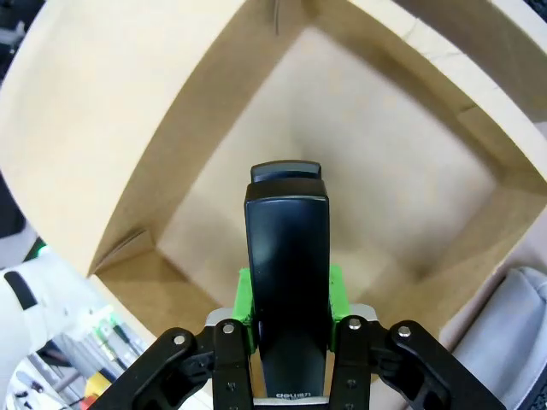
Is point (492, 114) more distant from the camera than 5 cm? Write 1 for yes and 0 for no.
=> 1
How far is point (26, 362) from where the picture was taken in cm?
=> 48.6 cm
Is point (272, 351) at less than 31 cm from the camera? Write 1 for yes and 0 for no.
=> 1
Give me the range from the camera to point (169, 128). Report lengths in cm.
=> 16.5 cm
